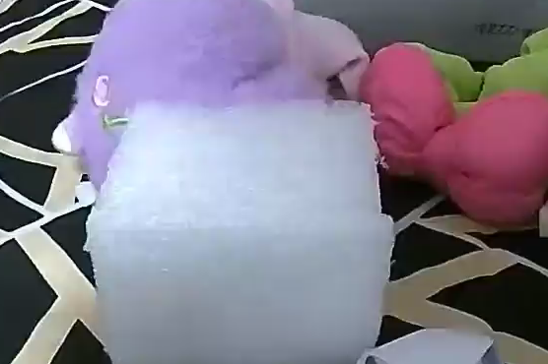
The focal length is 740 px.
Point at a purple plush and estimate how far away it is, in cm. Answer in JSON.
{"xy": [191, 45], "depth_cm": 19.7}
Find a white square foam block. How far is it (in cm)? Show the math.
Pixel: (240, 232)
Endpoints: (87, 244), (391, 241)
Size in the image = sqrt((391 - 87)**2 + (244 - 241)**2) = 304 px
Physical size ~ 6.3 cm
Distance from the camera = focal length * physical size / size in the image = 740 * 6.3 / 304 = 15.3 cm
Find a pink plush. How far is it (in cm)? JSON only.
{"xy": [498, 156], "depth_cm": 20.1}
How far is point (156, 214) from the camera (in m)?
0.148
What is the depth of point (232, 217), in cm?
14.7
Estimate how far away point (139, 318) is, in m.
0.160
